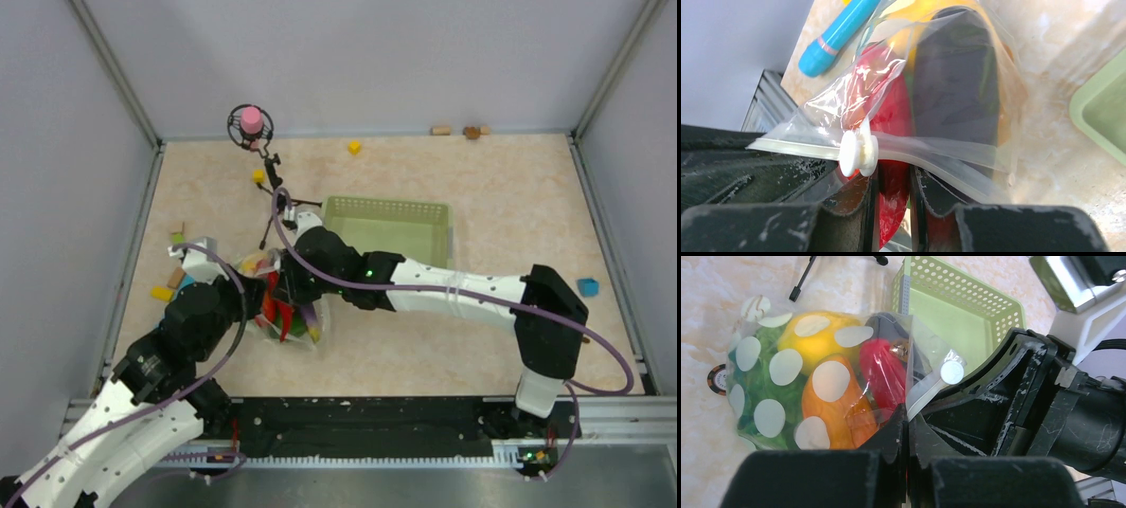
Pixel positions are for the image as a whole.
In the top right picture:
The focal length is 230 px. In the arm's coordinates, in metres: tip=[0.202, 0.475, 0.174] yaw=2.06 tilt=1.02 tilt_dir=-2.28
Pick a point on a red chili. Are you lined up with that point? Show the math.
Red chili: pixel (894, 126)
Where the gripper would land if lowered vertically: (897, 158)
Gap right in the picture: about 0.018 m
Gap up in the picture: about 0.019 m
Picture right, in the arm's axes = (cos(yaw), sin(yaw)) = (cos(2.06), sin(2.06)) = (-0.470, 0.883)
Picture up, in the arm's axes = (-sin(yaw), cos(yaw)) = (-0.883, -0.470)
Move = gap right * picture right + gap up * picture up = 0.018 * (-0.470, 0.883) + 0.019 * (-0.883, -0.470) = (-0.025, 0.007) m
Target = tip + move = (0.202, 0.475) + (-0.025, 0.007) = (0.177, 0.482) m
Distance to move = sqrt((-0.025)^2 + 0.007^2) = 0.026 m
Lined up (within 0.02 m)? 0.026 >= 0.02, so no
